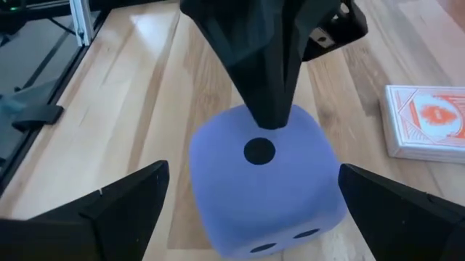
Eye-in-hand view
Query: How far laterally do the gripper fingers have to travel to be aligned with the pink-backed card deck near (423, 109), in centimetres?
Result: right by 14.9
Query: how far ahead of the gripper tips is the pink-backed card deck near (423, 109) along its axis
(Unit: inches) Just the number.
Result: 3.7
